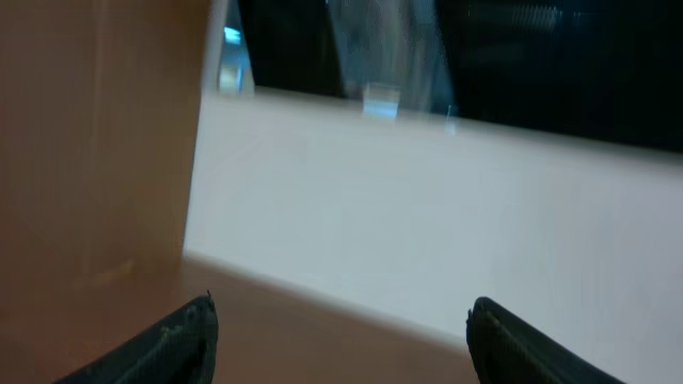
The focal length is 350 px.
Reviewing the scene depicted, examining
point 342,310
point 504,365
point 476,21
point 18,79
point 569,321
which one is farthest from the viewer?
point 342,310

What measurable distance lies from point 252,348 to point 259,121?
0.407 meters

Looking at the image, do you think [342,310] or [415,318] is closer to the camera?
[415,318]

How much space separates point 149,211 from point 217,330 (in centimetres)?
64.3

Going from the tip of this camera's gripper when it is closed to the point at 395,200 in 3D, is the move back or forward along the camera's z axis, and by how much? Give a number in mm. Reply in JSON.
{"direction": "forward", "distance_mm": 520}

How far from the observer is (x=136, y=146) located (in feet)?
1.918

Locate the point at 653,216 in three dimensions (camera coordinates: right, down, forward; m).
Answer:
(0.456, 0.034, 0.506)

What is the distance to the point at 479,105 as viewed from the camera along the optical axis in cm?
59.7

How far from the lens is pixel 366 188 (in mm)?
628

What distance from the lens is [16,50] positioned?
1.341 ft

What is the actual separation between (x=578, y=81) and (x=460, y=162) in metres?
0.225

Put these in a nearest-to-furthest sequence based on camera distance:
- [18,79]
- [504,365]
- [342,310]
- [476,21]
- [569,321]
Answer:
[504,365], [18,79], [569,321], [476,21], [342,310]

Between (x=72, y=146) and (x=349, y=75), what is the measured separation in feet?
1.499

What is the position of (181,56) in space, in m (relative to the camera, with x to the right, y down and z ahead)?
(-0.296, -0.249, 0.625)

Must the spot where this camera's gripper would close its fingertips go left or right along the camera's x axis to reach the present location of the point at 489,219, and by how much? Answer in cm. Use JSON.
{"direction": "right", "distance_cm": 23.9}

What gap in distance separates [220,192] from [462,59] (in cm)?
53.0

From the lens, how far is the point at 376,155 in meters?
0.619

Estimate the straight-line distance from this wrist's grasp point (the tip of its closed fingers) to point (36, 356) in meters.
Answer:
0.513

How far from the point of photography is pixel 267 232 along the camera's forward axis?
0.696 metres

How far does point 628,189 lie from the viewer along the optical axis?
51.4 cm

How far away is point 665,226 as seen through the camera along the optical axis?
1.649 ft

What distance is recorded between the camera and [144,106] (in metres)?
0.580

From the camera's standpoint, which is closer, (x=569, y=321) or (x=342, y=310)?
(x=569, y=321)

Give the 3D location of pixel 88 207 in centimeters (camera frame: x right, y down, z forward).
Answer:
(-40.0, 2.3, 53.4)

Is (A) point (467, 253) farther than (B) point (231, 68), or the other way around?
(B) point (231, 68)

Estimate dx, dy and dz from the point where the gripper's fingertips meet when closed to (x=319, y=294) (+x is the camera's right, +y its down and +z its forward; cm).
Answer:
(-4.8, 16.5, 57.7)

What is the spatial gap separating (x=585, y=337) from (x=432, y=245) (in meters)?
0.272
